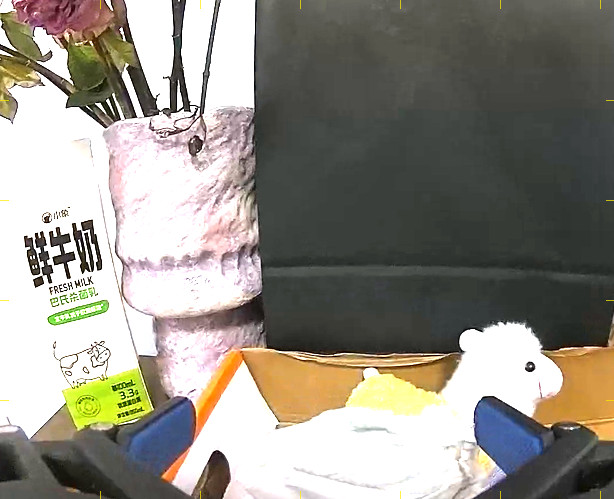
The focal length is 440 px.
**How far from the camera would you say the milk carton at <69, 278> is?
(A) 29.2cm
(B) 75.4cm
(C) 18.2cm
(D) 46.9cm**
A

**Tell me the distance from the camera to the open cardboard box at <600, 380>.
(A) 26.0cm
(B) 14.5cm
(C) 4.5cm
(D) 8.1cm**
A

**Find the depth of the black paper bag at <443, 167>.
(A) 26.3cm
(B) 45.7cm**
A

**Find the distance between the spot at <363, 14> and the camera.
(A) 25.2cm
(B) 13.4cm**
A

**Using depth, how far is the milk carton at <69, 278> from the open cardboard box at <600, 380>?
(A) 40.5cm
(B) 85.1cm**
A

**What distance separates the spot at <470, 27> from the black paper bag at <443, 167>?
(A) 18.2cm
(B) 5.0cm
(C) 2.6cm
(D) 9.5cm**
D

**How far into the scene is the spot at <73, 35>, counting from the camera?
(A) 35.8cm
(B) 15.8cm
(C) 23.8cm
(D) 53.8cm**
C

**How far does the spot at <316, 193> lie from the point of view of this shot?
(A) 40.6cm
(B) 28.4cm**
B

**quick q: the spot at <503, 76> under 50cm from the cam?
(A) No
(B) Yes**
B

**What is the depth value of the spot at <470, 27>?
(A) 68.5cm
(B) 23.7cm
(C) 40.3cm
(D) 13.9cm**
B

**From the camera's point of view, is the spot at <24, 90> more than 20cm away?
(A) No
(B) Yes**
B

